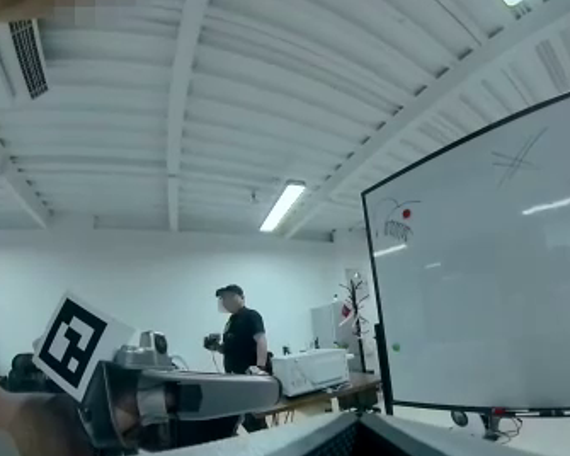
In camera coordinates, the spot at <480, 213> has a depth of 63 centimetres.
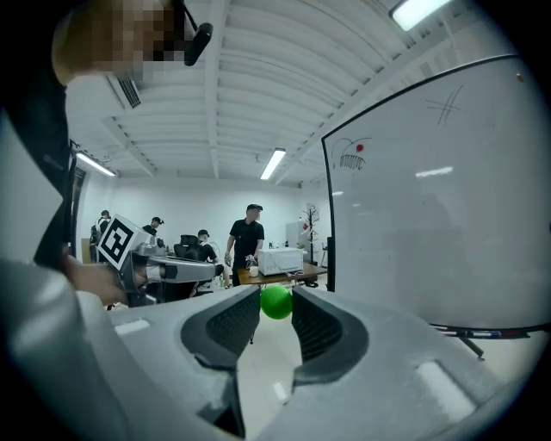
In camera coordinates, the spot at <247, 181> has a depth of 359 centimetres.
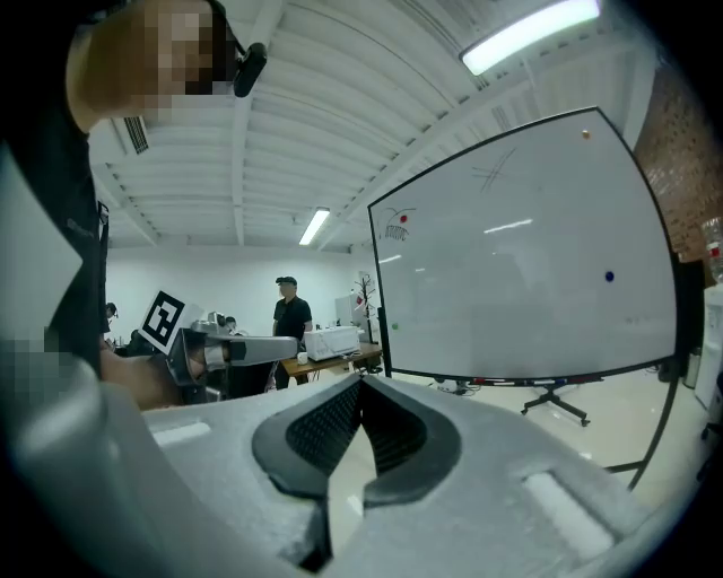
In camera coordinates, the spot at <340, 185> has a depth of 220 centimetres.
